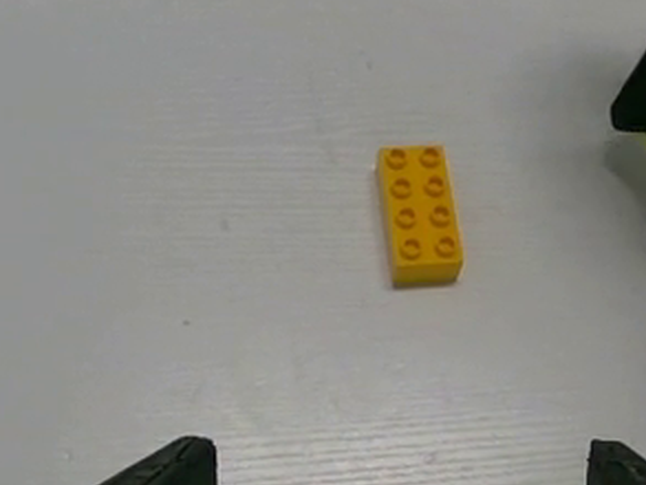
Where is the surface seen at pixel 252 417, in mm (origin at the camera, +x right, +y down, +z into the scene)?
(-30, 76, 374)

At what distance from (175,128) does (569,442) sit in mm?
241

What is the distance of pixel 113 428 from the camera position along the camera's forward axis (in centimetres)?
37.0

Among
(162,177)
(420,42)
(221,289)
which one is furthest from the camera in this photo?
(420,42)

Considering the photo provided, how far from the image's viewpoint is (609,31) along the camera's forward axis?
1.601ft

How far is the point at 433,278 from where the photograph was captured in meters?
0.404

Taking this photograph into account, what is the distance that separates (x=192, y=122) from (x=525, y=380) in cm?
20.5

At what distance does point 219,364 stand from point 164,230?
72 millimetres

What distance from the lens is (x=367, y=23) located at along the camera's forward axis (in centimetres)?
48.2

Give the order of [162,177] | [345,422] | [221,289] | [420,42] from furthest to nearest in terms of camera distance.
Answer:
1. [420,42]
2. [162,177]
3. [221,289]
4. [345,422]

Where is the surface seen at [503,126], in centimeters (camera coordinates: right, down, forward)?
(9.4, -5.9, 45.3)

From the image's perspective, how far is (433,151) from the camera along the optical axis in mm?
419

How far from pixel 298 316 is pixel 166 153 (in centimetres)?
10.6

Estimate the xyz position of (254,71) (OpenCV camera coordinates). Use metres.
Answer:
(-0.033, -0.085, 0.463)

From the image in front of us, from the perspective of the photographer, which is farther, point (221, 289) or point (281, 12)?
point (281, 12)

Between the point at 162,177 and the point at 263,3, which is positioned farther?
the point at 263,3

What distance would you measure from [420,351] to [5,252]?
0.191m

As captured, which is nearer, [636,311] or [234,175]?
[636,311]

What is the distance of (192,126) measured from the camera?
445 mm

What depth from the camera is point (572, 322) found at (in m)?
0.401

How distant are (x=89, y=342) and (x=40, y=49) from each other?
16.0cm

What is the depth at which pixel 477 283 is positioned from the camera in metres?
0.409

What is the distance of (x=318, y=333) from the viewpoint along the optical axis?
1.293 ft
